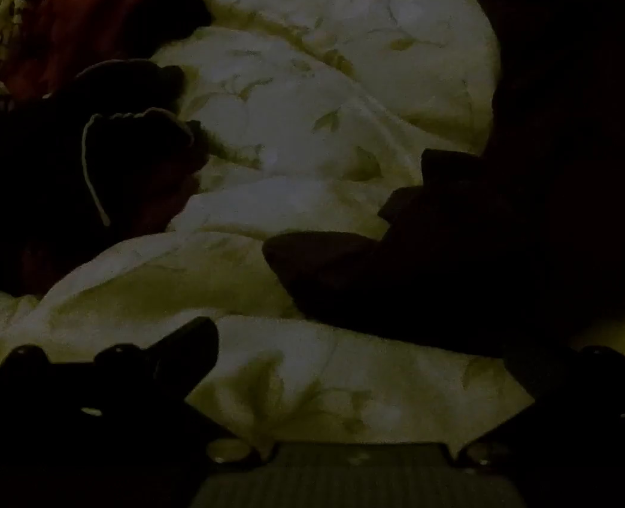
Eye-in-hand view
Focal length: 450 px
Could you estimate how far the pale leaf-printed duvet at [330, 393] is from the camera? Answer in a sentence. The pale leaf-printed duvet at [330, 393] sits about 18.1 centimetres away.
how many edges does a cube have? 12 edges
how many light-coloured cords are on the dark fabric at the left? I can see one light cord there.
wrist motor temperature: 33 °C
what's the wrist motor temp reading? The wrist motor is reading 33 °C.
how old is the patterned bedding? Can't tell from a photo.
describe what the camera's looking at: It's a very dim view of rumpled, pale bedding with a leafy pattern. Dark fabric lies on it at the left and right, with some reddish areas at the left. Black gripper parts show along the bottom edge.
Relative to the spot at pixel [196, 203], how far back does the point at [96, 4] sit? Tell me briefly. Estimated 11.7 centimetres.
